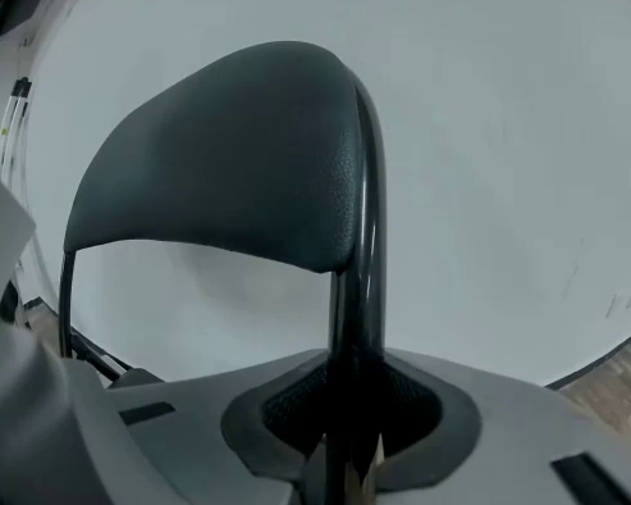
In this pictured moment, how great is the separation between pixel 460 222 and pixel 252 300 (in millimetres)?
352

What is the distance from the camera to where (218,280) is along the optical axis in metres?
0.345

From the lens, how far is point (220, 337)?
1.207ft

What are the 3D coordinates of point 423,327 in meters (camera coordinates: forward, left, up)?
(0.255, -0.160, -0.117)

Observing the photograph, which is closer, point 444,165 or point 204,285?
point 444,165

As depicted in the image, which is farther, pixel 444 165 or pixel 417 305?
pixel 417 305

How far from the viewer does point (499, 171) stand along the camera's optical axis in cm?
18.4

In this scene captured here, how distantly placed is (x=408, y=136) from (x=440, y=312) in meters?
0.254

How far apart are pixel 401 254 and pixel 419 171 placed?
0.113 meters

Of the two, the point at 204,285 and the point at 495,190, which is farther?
the point at 204,285

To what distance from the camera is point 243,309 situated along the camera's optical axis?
1.130 ft

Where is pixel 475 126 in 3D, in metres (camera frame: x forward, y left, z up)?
(0.179, -0.212, 0.177)

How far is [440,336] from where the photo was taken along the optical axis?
0.252 meters

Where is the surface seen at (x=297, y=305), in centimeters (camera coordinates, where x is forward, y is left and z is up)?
(31.9, 3.1, -8.8)

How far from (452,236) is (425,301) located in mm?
102

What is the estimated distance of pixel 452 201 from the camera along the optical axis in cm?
21.1

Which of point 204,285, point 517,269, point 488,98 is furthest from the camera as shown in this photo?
point 204,285

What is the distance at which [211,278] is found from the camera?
34.7cm

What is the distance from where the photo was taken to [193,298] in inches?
14.40

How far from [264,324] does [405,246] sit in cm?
27.3

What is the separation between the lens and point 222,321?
0.360 meters

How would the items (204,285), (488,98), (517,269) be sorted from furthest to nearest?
1. (204,285)
2. (517,269)
3. (488,98)

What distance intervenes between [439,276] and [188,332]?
501 mm
